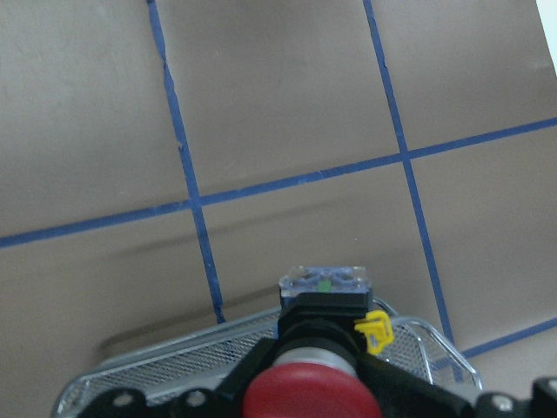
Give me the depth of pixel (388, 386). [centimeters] From the lens, pixel (388, 386) is about 11.3 cm away.
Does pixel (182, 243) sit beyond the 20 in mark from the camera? No.
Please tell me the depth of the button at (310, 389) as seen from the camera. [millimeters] The button at (310, 389) has a depth from the camera of 112 mm.
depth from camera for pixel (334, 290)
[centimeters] Pixel (334, 290) appears at a camera distance of 17.1 cm.
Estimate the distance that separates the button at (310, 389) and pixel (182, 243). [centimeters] A string stretched from the button at (310, 389) to pixel (182, 243) would measure 29.1 cm.
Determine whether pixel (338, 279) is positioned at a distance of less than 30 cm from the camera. Yes.
